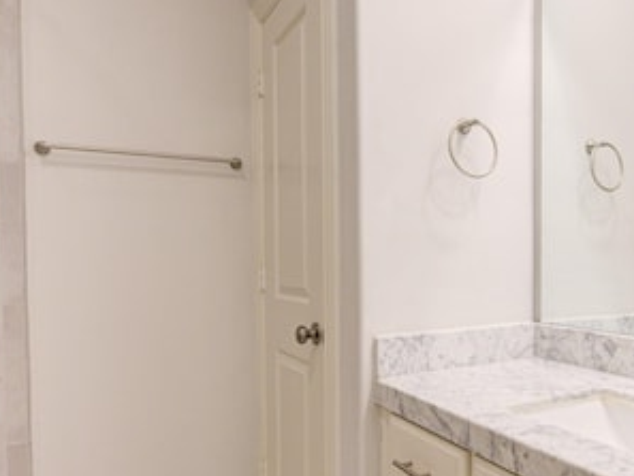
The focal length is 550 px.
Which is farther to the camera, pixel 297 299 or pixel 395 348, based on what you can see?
pixel 297 299

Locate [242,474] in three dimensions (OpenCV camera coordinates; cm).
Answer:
(-26, 92, 215)

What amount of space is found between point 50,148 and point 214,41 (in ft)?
2.24

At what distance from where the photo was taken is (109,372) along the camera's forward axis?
6.63ft

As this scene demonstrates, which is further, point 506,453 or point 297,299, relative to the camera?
point 297,299

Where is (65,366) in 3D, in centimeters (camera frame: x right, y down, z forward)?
(-80, 43, 198)

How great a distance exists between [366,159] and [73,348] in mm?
1260

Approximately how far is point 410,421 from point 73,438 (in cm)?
132

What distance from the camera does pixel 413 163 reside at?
1.36 m

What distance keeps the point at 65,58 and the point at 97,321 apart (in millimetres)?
872

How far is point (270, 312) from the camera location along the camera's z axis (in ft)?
6.70

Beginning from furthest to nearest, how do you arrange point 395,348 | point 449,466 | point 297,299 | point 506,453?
point 297,299, point 395,348, point 449,466, point 506,453

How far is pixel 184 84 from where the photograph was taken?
2.13 m

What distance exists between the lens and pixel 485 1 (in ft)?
4.82

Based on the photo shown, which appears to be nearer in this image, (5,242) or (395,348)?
(395,348)

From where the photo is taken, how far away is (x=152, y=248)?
2.08 m

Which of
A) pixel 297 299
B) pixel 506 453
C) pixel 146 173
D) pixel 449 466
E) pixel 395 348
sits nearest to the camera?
pixel 506 453

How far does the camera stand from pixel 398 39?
4.45 feet

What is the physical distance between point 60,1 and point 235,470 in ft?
5.72

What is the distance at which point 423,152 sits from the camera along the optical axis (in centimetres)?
138

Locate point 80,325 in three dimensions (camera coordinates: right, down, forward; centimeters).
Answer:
(-76, 30, 200)

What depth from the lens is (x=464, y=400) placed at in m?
1.06

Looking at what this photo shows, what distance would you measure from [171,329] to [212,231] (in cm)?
38
